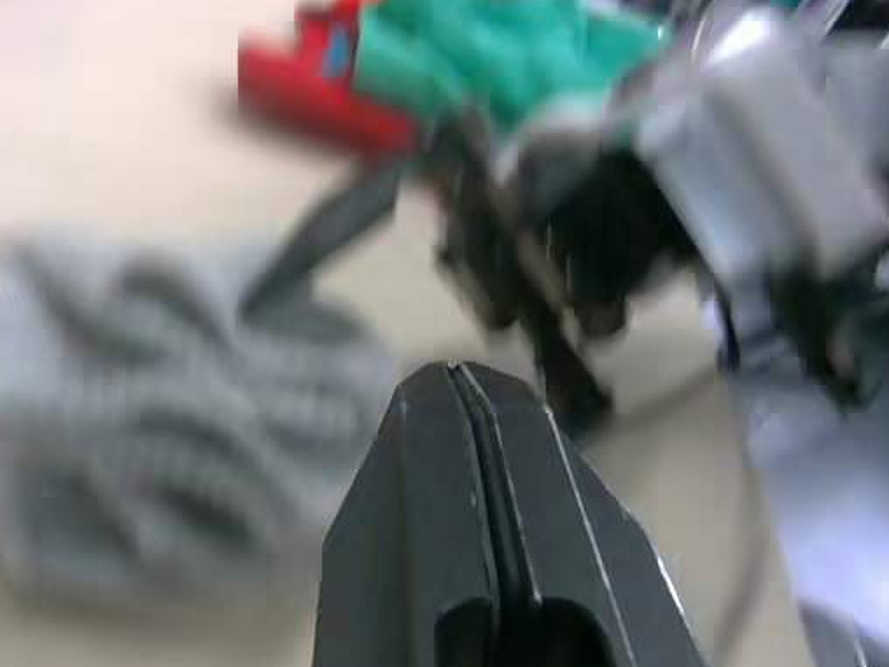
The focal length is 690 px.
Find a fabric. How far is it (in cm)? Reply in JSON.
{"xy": [161, 443], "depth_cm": 12.8}
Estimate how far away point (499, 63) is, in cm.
34.6
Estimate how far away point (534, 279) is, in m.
0.18
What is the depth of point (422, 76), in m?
0.33
